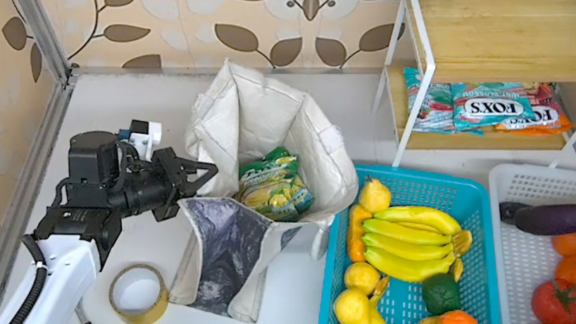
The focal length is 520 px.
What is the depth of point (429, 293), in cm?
83.7
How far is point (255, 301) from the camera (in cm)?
88.5
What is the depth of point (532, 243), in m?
0.95
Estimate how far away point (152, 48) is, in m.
1.22
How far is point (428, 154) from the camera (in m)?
1.09
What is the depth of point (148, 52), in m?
1.24
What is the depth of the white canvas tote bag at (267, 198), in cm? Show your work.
Opposite edges: (255, 317), (279, 80)
Physical size ~ 40.2 cm
Size in the image = sqrt((279 - 255)**2 + (317 - 80)**2) = 238 px
Depth = focal length * physical size / size in the image = 520 * 40.2 / 238 = 87.8 cm
